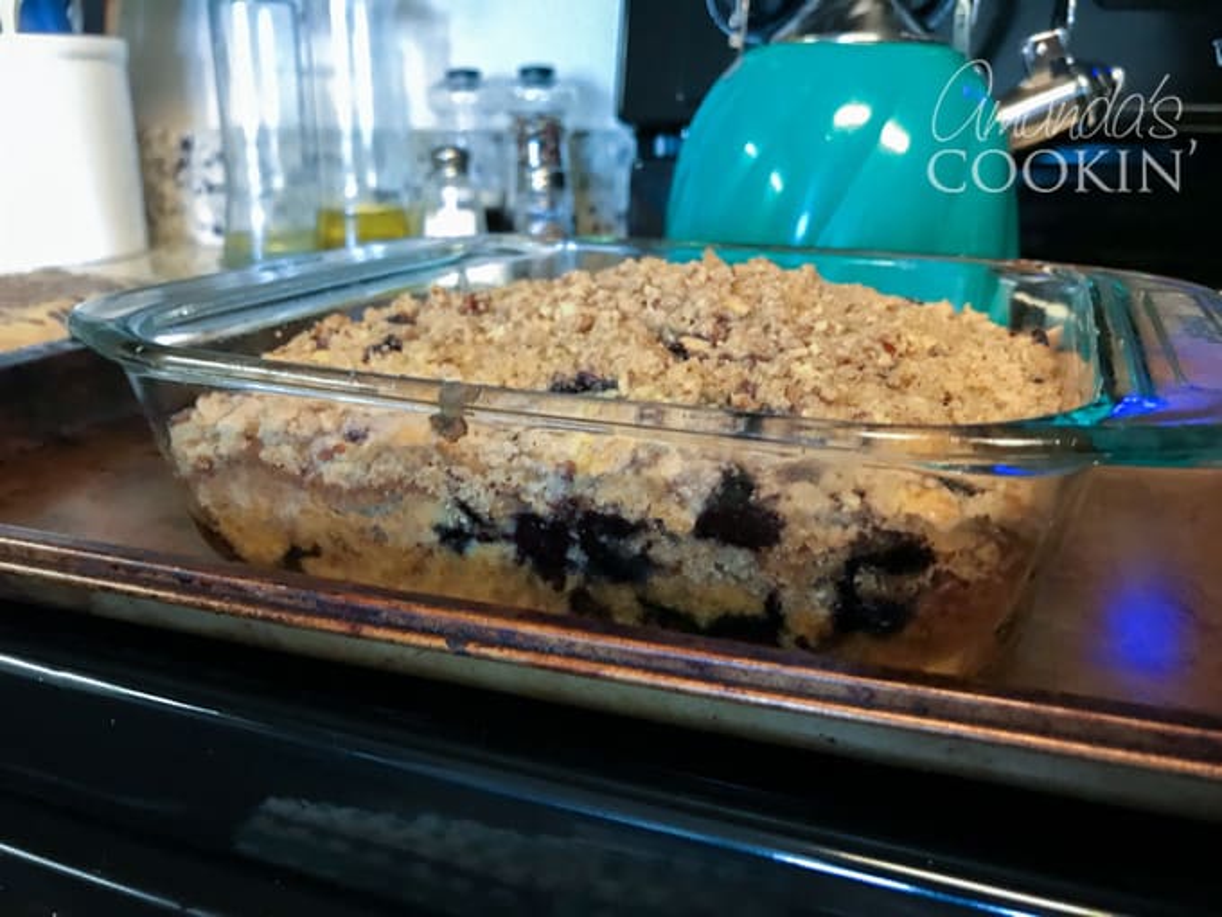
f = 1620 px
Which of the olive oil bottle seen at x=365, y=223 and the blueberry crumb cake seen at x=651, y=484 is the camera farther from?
olive oil bottle
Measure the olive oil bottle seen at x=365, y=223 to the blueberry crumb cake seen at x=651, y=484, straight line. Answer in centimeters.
43.2
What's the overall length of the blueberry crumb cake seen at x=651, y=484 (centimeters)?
21.2
